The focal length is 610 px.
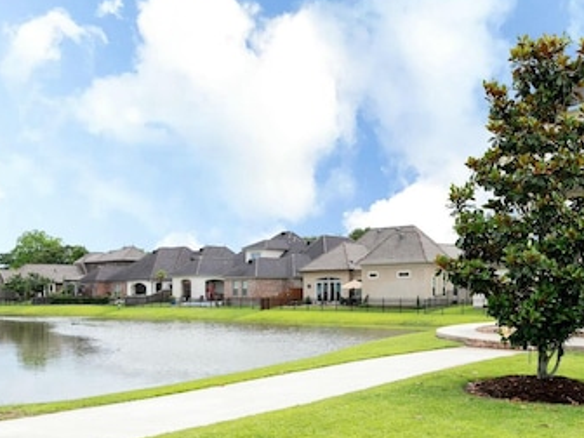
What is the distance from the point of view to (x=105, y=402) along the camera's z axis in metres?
9.99

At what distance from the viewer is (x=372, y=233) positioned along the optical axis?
169ft

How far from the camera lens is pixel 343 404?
26.6ft

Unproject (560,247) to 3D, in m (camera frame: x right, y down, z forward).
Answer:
(3.71, 0.40, 8.12)

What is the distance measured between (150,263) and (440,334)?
5459 cm

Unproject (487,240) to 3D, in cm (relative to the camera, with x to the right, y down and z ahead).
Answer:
(288, 33, 874)

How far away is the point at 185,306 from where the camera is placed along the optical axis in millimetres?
51255

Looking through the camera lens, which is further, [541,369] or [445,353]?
[445,353]

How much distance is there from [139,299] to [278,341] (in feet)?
119

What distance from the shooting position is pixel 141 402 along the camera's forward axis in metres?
9.78

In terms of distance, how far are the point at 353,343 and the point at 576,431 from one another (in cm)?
1656

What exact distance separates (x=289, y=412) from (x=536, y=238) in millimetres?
4285

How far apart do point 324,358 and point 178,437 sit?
8.59 meters

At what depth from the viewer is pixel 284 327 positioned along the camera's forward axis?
106 ft

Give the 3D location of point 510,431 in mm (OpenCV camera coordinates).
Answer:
(2386, 2332, 6421)

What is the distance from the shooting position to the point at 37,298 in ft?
213

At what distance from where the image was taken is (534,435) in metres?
6.28

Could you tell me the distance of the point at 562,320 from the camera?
8033 mm

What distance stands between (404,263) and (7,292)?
163ft

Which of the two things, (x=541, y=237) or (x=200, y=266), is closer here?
(x=541, y=237)

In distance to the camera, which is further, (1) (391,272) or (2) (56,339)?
(1) (391,272)

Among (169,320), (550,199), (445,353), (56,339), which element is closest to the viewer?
(550,199)

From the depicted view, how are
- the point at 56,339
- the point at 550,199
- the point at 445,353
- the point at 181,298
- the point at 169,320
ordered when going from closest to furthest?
the point at 550,199 < the point at 445,353 < the point at 56,339 < the point at 169,320 < the point at 181,298
